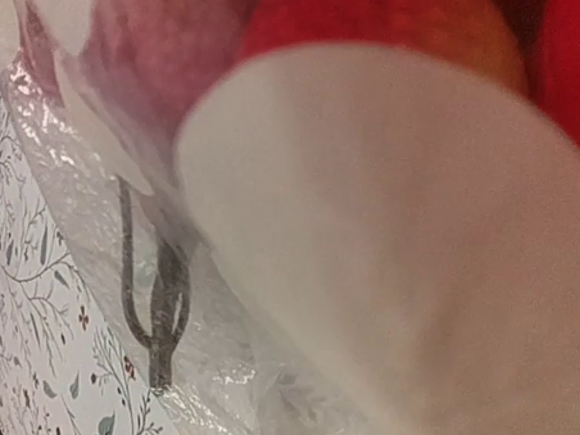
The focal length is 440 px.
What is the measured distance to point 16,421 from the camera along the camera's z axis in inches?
13.95

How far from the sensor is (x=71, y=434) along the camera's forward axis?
250 mm

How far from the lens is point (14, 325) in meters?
0.338

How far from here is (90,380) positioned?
22.5 cm

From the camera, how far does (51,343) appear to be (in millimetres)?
269

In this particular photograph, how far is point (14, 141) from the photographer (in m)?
0.358

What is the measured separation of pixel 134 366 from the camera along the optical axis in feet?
0.586

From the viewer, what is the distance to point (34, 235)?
0.980 feet

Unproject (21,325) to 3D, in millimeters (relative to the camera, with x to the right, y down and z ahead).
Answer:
(-234, 92, 323)

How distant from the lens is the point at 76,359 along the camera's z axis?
24.0 centimetres
